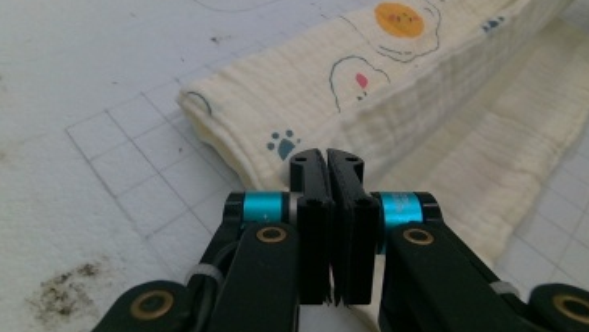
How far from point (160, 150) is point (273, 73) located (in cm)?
6.8

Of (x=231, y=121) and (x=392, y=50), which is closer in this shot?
(x=231, y=121)

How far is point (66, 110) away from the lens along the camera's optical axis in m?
0.166

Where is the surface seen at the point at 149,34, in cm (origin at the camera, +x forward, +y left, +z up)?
(21.0, 8.8, 8.0)

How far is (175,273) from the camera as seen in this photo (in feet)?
0.417

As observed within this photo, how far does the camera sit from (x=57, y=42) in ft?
0.639

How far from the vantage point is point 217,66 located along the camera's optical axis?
0.200 meters

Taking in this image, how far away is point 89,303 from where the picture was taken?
0.384ft

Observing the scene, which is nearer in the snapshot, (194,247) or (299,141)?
(194,247)

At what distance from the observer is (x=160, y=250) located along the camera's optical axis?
0.131 metres

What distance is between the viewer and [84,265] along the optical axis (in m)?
0.125

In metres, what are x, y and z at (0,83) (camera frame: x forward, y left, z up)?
(0.171, 0.147, 0.042)

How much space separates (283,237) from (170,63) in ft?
0.526

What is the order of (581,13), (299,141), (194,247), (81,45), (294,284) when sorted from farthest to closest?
(581,13)
(81,45)
(299,141)
(194,247)
(294,284)

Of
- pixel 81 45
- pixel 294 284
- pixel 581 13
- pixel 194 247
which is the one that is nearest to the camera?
pixel 294 284

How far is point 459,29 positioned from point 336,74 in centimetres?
11.0

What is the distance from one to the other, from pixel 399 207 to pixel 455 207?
93mm

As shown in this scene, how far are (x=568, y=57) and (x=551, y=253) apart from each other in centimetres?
18.2

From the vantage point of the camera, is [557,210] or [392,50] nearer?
[557,210]

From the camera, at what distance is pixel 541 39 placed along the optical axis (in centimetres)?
26.8

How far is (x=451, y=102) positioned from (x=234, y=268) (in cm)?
17.5

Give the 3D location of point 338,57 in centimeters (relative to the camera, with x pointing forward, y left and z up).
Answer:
(19.7, -2.4, 6.1)

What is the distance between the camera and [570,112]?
0.714 feet
